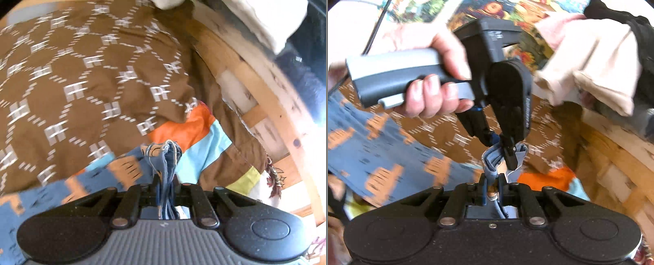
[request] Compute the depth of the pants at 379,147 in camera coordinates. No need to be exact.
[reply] 24cm.
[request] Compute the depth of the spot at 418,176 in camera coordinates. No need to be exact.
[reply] 22cm.
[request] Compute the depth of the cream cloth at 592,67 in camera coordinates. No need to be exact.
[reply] 31cm.
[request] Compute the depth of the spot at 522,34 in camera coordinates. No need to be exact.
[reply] 59cm.
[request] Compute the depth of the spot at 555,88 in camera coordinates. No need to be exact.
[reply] 38cm.
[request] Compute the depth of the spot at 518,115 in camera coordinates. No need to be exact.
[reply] 15cm.
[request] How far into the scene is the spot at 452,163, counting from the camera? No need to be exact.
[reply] 29cm.
